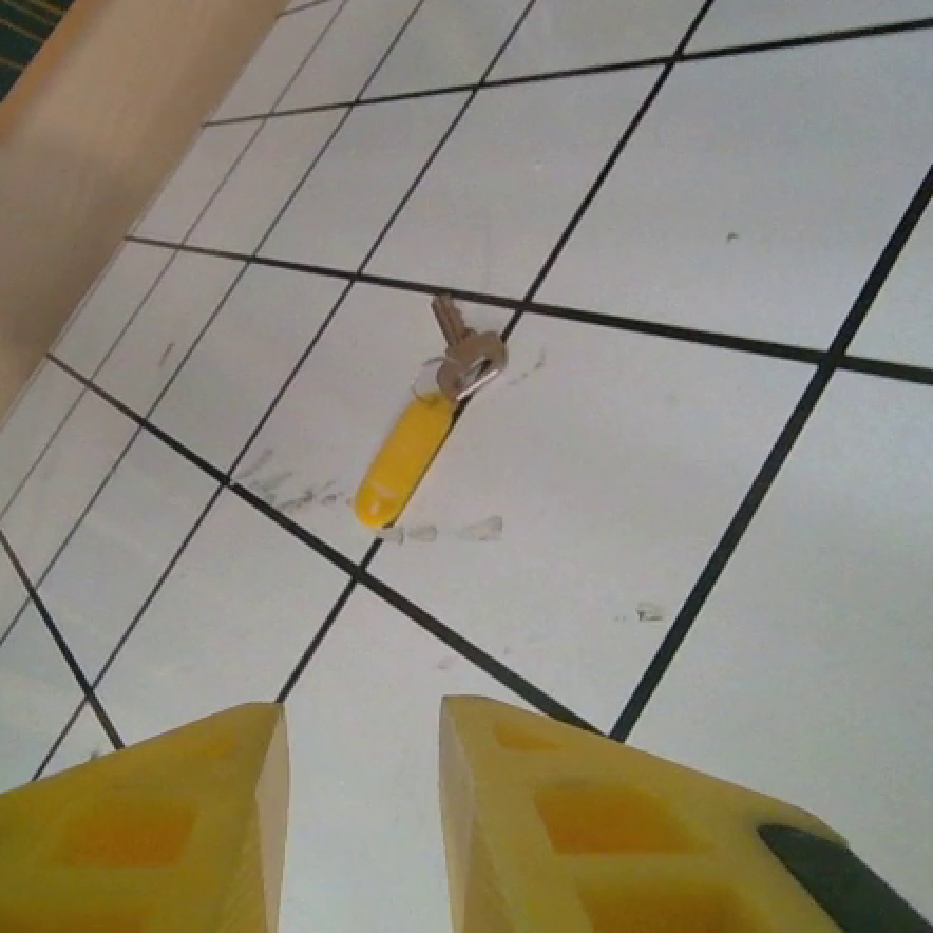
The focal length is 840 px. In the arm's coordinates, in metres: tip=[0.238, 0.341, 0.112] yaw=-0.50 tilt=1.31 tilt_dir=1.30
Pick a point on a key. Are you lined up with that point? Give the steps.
Key: pixel (414, 450)
Going straight down, the gripper lands at: (731, 916)
Offset right in the picture ~ -0.054 m
Offset up in the picture ~ 0.140 m
Picture right, in the arm's axes = (cos(yaw), sin(yaw)) = (cos(-0.50), sin(-0.50)) = (0.878, -0.479)
Picture up, in the arm's axes = (-sin(yaw), cos(yaw)) = (0.479, 0.878)
Move = offset right * picture right + offset up * picture up = -0.054 * (0.878, -0.479) + 0.140 * (0.479, 0.878) = (0.020, 0.149) m
Target = tip + move = (0.238, 0.341) + (0.020, 0.149) = (0.258, 0.490) m
Length of the move = sqrt(0.020**2 + 0.149**2) = 0.150 m
Lined up (within 0.02 m)? 0.150 >= 0.02, so no
